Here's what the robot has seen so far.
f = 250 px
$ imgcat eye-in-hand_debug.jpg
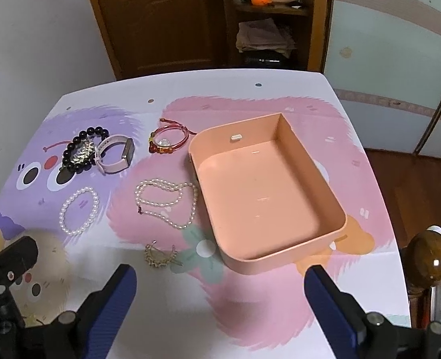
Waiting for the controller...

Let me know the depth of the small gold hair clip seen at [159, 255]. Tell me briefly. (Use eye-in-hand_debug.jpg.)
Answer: It's about 0.257 m away.
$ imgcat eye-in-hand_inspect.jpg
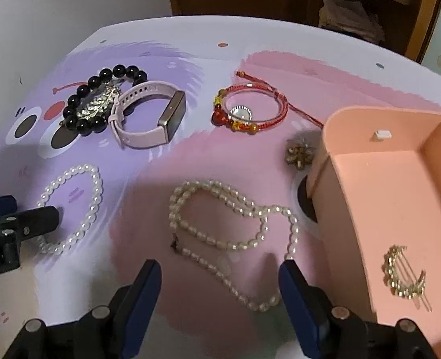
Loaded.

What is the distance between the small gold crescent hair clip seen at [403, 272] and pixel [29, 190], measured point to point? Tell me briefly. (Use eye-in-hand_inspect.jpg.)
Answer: Roughly 0.314 m in a straight line.
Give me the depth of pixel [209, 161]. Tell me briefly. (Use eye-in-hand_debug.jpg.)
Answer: Pixel [209, 161] sits about 0.332 m away.
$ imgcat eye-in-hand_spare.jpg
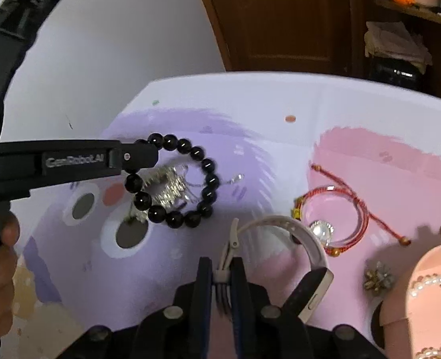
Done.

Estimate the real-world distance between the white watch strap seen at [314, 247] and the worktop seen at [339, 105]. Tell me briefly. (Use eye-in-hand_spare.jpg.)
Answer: Around 0.202 m.
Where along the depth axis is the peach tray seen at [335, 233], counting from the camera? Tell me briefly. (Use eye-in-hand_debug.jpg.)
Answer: About 0.208 m from the camera.
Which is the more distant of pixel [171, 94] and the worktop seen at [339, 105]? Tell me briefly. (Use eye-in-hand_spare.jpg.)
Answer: Pixel [171, 94] is deeper.
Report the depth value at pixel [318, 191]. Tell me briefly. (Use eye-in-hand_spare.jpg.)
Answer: Looks like 0.202 m.
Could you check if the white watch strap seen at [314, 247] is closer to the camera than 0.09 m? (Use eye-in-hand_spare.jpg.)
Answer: no
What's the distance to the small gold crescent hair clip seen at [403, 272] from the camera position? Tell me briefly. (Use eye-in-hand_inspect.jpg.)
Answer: It's about 0.118 m away.
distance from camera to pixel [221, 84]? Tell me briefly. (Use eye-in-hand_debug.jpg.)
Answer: The depth is 0.472 m.
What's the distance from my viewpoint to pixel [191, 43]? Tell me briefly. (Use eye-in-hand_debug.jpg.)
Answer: Looks like 1.488 m.
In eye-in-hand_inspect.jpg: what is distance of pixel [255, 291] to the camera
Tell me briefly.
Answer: Roughly 0.127 m from the viewpoint.
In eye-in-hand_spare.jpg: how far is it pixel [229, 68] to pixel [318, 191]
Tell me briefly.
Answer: It's about 1.641 m.
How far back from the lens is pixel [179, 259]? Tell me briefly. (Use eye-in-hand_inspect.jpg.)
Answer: The depth is 0.140 m.
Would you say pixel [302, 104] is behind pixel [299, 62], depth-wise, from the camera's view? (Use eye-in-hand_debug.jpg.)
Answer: no
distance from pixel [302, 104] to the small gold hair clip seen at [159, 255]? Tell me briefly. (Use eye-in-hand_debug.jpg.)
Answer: 0.348 m
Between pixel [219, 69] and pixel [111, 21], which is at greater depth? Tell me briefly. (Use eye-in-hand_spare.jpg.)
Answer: Pixel [219, 69] is the farther one.
